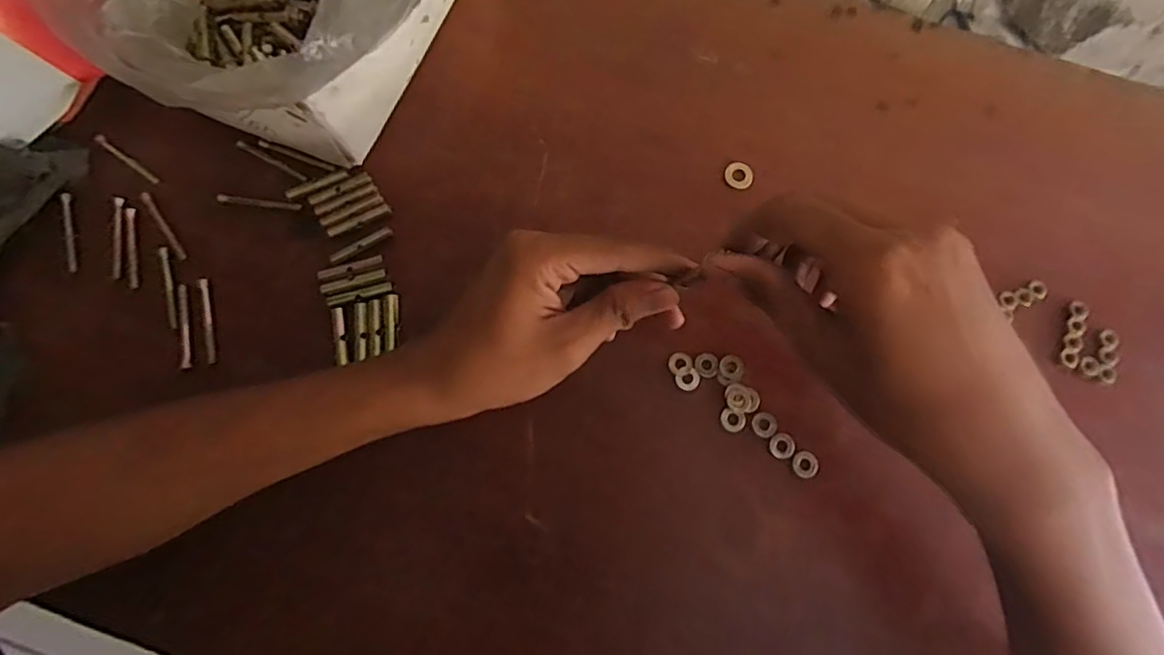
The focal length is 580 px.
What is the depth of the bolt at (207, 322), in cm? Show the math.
Opposite edges: (202, 277), (212, 364)
Actual size ≈ 4.8 cm
Apparent size = √((212 − 202)² + (364 − 277)²) = 88 px
Distance from the camera = focal length × actual size / apparent size = 580 × 4.8 / 88 = 31.6 cm
